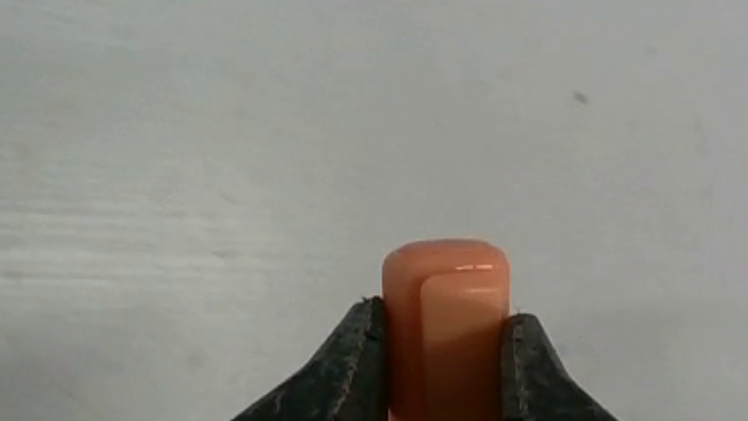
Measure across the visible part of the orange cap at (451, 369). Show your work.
Physical span ~ 1.5 cm
Edge pixels: (389, 369), (498, 369)
Apparent span = 498 - 389 = 109 px
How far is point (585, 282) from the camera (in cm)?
42.9
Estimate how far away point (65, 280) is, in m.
0.270
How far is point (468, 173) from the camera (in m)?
0.383
